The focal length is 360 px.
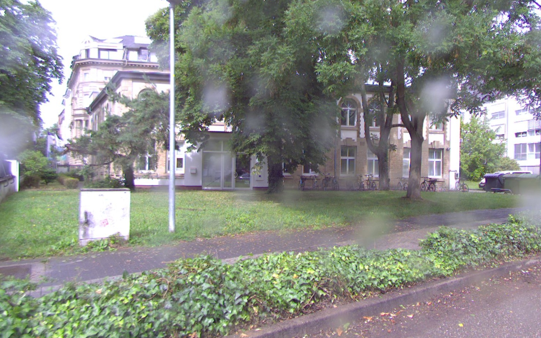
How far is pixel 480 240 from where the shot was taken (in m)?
5.17

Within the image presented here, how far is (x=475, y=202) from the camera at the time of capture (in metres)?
14.6

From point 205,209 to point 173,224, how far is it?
405 centimetres

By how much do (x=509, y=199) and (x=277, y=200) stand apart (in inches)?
431

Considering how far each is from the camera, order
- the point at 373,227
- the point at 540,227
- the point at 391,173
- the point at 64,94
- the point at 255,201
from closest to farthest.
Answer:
the point at 540,227, the point at 373,227, the point at 255,201, the point at 391,173, the point at 64,94

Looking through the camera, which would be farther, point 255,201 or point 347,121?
point 347,121

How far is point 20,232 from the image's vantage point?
6816mm

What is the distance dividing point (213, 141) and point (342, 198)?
1391 centimetres

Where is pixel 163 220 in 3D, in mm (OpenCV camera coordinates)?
(-2549, 1190, 8727)

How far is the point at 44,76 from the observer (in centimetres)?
2976

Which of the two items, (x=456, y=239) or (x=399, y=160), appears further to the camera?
(x=399, y=160)

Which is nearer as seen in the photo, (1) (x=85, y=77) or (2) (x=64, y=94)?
(1) (x=85, y=77)

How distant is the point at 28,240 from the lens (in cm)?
666

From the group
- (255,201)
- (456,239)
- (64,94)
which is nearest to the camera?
(456,239)

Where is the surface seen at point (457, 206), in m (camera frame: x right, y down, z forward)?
(6.79, 1.30, 12.45)

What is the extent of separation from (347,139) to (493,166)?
24000 mm

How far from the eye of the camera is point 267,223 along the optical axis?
28.1 ft

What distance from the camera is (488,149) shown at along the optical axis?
41.2 m

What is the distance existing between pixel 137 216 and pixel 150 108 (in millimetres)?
9704

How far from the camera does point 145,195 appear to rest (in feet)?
55.1

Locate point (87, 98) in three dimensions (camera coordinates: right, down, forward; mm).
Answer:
(-20930, -7841, 42587)

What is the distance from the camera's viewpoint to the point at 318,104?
1661 cm

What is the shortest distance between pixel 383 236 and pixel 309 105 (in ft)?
25.5
